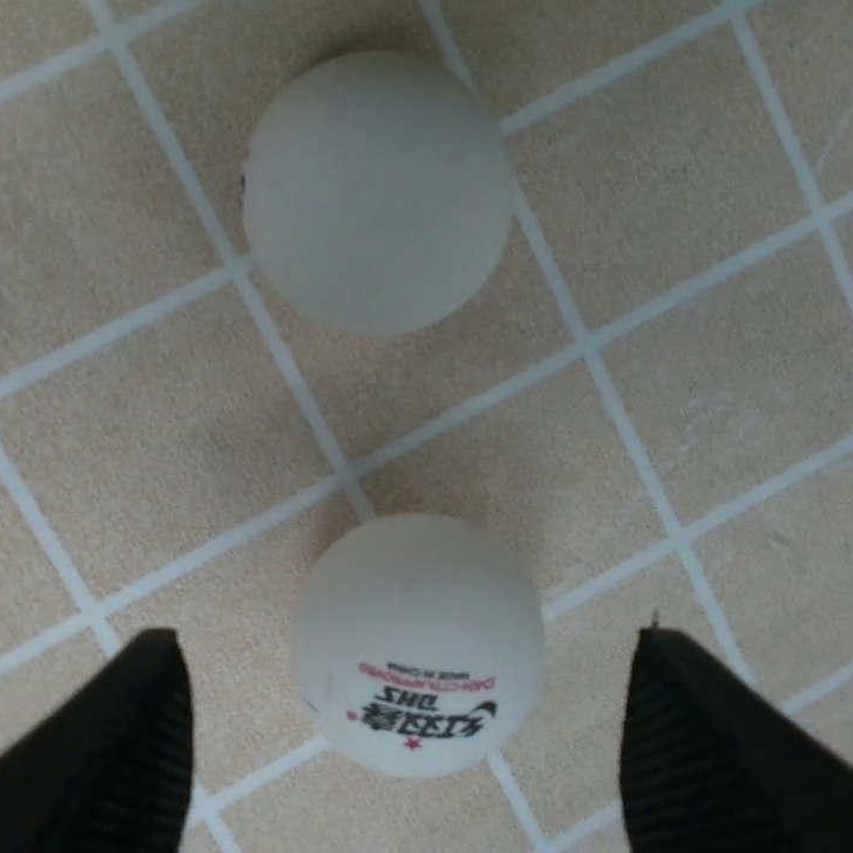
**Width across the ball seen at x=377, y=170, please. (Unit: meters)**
0.037 m

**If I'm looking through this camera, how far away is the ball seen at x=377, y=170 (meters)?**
0.141 m

